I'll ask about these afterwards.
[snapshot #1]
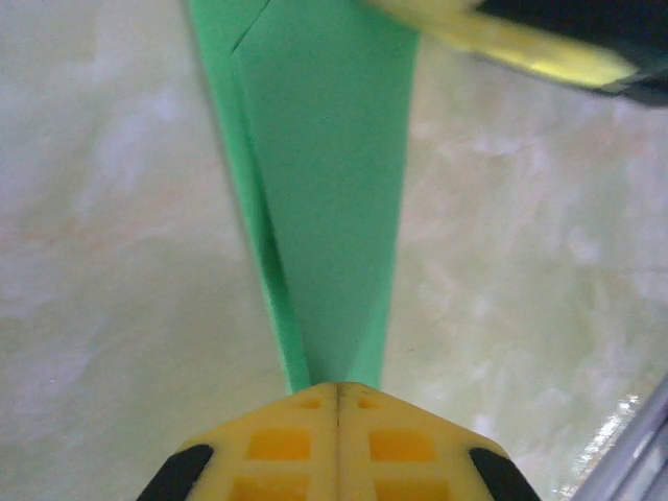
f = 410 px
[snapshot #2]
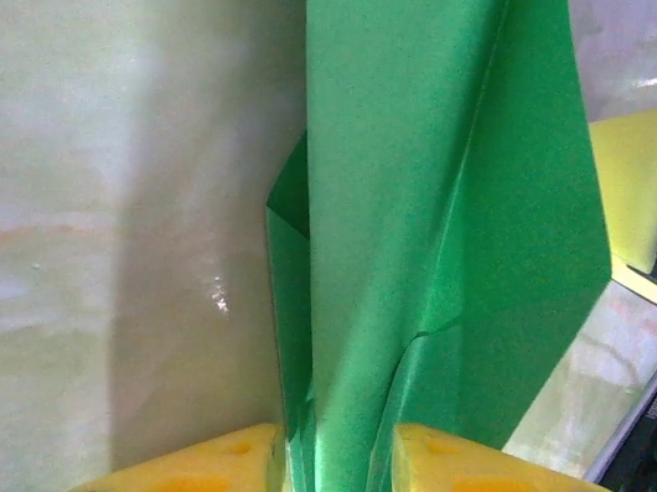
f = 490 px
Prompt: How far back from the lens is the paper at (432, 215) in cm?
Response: 10.1 cm

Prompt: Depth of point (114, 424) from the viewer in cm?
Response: 7.1 cm

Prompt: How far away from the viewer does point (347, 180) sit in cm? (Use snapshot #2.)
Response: 8.8 cm

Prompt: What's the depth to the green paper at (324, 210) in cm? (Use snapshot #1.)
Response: 9.1 cm

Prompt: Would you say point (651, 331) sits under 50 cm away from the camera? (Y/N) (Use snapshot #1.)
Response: Y

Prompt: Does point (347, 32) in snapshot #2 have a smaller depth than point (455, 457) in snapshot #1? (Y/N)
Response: N

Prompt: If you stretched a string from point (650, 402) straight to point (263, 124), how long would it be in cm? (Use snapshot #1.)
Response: 25.8 cm

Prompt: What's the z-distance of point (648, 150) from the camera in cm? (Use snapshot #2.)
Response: 10.0 cm

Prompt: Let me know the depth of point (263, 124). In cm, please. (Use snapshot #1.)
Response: 8.6 cm

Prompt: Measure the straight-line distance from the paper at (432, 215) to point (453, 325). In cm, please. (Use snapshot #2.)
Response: 2.5 cm

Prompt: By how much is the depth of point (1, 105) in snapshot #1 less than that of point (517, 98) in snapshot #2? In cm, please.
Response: 3.0 cm

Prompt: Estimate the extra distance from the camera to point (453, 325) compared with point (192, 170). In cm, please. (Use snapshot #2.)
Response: 3.2 cm

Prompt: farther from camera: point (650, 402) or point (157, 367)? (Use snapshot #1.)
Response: Point (650, 402)

